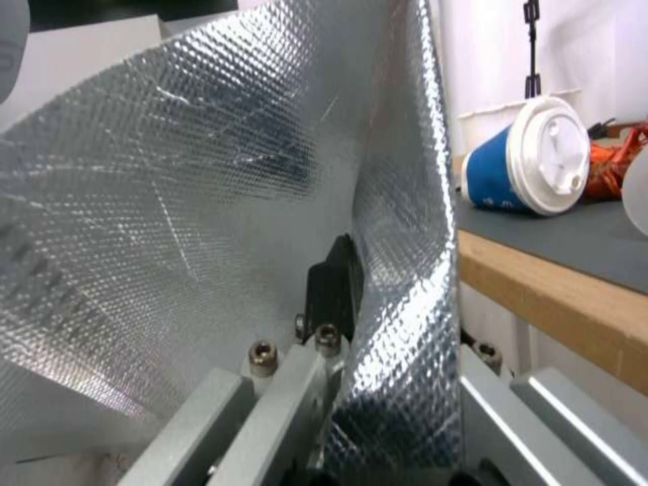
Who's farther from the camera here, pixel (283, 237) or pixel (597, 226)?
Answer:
pixel (597, 226)
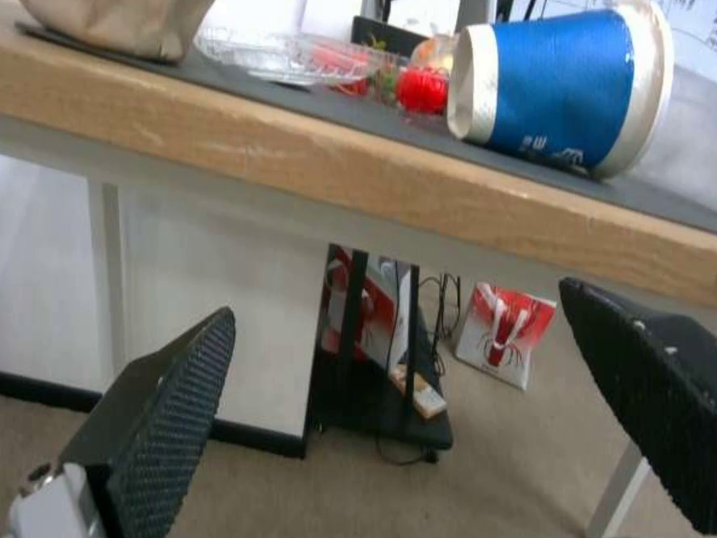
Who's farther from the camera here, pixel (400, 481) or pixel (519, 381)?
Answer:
pixel (519, 381)
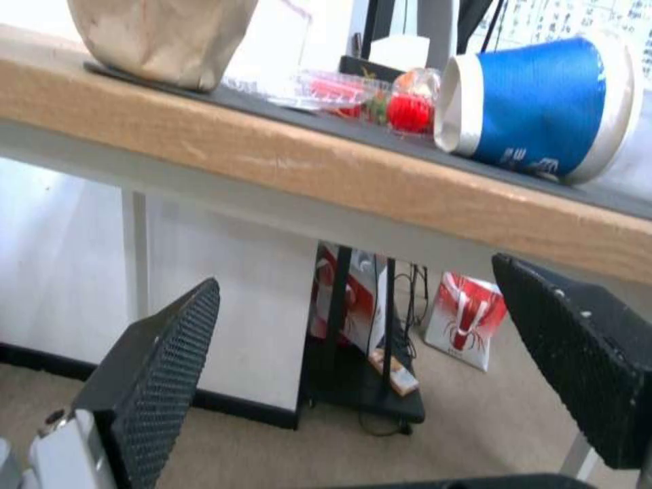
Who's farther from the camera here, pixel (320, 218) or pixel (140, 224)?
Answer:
pixel (140, 224)
